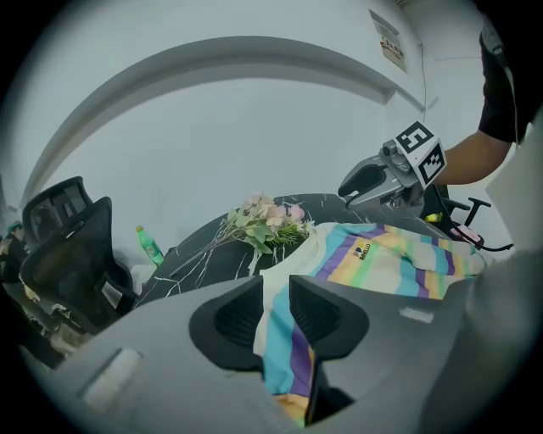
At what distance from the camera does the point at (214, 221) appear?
approx. 15.4 in

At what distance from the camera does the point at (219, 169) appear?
approx. 25.9 in

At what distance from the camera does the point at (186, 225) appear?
approx. 29.4 in

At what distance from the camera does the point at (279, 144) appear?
approx. 26.7 in

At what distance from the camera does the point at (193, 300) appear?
approx. 2.3 in

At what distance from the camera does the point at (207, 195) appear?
approx. 27.7 in

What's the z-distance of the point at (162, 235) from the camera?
approx. 28.6 in

